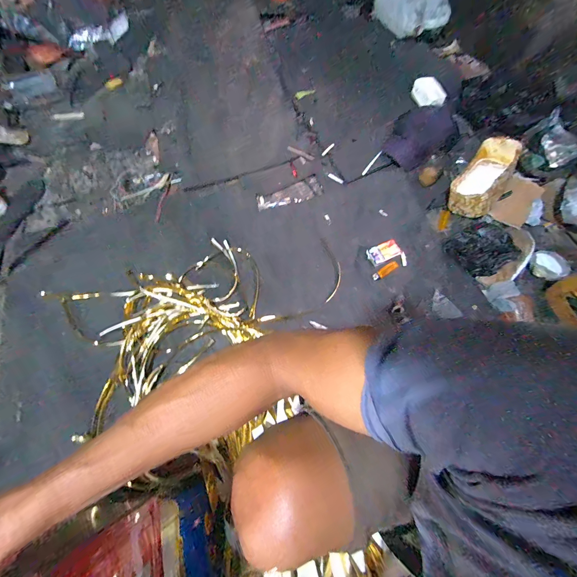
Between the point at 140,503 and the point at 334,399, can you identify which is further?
the point at 140,503

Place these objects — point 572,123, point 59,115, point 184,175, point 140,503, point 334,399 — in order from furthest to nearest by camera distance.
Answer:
point 59,115
point 184,175
point 572,123
point 140,503
point 334,399

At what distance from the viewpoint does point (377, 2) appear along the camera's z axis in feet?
3.34

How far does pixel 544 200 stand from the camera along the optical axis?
29.42 inches

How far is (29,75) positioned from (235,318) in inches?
53.10

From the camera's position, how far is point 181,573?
41.7 cm

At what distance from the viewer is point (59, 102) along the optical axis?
1.06 metres

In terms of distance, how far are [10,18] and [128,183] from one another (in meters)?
0.87

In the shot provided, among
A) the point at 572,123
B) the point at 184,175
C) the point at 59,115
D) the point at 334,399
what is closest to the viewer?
the point at 334,399

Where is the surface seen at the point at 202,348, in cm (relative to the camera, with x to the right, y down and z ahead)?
(-22.7, 15.9, 73.9)

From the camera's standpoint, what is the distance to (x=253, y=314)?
758 mm

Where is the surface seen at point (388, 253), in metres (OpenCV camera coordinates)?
(0.289, -0.101, 0.806)

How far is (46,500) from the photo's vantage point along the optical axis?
0.20m

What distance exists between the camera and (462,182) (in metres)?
0.81

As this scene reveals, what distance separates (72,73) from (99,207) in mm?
691

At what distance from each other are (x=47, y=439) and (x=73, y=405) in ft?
0.31

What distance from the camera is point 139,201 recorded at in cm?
91.7

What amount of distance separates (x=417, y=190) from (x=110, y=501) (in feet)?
3.13

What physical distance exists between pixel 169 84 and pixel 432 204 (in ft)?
3.42

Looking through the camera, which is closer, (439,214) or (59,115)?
(439,214)

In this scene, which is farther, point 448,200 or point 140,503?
point 448,200

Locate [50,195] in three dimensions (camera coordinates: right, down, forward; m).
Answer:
(-0.804, -0.314, 0.941)

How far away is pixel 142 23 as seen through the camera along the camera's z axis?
117.6 centimetres
